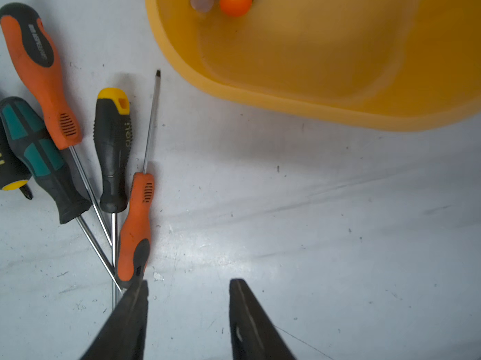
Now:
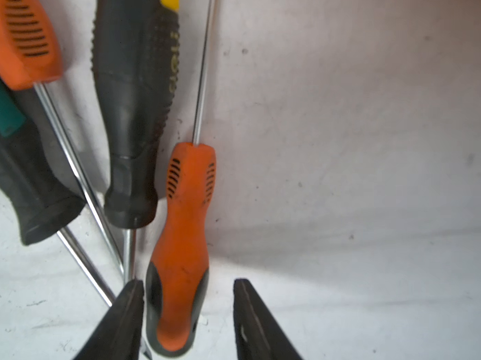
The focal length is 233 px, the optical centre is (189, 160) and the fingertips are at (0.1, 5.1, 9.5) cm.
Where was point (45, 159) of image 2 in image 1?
[72, 182]
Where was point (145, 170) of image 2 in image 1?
[119, 182]
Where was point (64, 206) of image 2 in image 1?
[80, 203]
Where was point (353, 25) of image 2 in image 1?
[208, 111]
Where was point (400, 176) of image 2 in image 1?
[248, 179]
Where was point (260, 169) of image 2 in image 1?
[178, 181]
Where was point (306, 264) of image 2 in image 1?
[211, 233]
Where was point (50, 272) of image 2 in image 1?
[72, 251]
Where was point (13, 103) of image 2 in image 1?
[59, 156]
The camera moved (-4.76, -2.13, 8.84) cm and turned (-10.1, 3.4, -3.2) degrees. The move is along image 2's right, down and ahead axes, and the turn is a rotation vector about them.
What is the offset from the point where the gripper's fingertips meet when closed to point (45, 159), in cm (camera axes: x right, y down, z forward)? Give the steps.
Match in image 1: (72, 182)
Lens distortion: small, but non-square pixels can throw off triangulation
Estimated depth ≈ 9.2 cm
Right of the camera = (x − centre x) × depth ÷ focal length = (45 − 189) × 9.2 ÷ 233 = -5.7 cm
Down from the camera = (y − centre y) × depth ÷ focal length = (159 − 160) × 9.2 ÷ 233 = 0.0 cm
Offset = (right, down, depth) − fingertips = (-5.7, 0.0, 9.2) − (0.1, 5.1, 9.5) = (-5.8, -5.1, -0.3) cm
If I closed now, would that point be between the fingertips? no
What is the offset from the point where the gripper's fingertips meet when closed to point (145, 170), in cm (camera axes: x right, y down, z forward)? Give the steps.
Match in image 1: (119, 182)
Lens distortion: small
Corrected for the turn = (119, 182) rotated by (10.1, -3.4, 3.2) degrees = (104, 136)
Disparity in x = 104 − 145 = -41 px
Pixels from centre = 104 − 189 = -85 px
Depth = (focal length × move right − pixels from centre × move ahead) ÷ disparity = (233 × (-4.76) − (-85) × 8.84) ÷ (-41) = (-1109.08 − (-751.4)) ÷ (-41) = -357.68 ÷ (-41) = 8.7 cm
Right of the camera = (x − centre x) × depth ÷ focal length = (145 − 189) × 8.7 ÷ 233 = -1.6 cm
Down from the camera = (y − centre y) × depth ÷ focal length = (170 − 160) × 8.7 ÷ 233 = 0.4 cm
Offset = (right, down, depth) − fingertips = (-1.6, 0.4, 8.7) − (0.1, 5.1, 9.5) = (-1.7, -4.7, -0.8) cm
If I closed now, would that point be between the fingertips? no
